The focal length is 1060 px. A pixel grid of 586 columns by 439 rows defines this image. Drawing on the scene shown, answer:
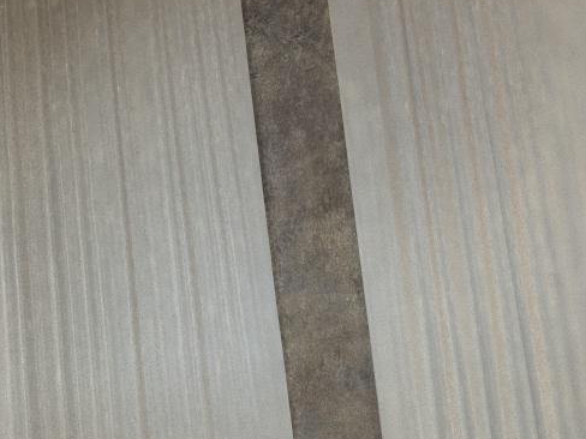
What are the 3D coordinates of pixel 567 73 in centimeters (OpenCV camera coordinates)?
(248, -130, 968)

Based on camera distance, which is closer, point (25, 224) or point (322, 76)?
point (322, 76)

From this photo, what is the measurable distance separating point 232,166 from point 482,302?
3.03 m

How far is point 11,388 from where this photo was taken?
11.3 meters

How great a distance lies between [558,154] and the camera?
9.52m

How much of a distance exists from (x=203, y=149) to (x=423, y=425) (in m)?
3.74

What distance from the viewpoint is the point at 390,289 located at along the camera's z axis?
983 centimetres

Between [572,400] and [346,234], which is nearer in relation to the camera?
[572,400]

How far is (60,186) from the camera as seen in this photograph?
11792 millimetres

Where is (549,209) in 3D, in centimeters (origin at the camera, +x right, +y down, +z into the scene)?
(228, -9, 940)

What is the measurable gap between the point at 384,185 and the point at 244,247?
156 cm

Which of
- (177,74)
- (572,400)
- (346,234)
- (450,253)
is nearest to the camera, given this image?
(572,400)

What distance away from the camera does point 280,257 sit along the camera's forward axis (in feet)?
34.7

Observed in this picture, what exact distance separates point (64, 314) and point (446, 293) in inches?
166

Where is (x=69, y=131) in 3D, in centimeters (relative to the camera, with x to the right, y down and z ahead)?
(-246, -95, 1187)

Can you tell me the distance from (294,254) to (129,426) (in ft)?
7.98

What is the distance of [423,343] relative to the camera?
9625 mm

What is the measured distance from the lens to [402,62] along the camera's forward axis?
33.9ft

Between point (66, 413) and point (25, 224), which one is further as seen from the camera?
point (25, 224)

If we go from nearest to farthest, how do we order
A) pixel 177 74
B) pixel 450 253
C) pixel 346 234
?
pixel 450 253 → pixel 346 234 → pixel 177 74

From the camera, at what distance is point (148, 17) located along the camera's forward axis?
11.8m

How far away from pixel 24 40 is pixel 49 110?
0.97 metres

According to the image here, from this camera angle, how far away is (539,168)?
31.3 feet
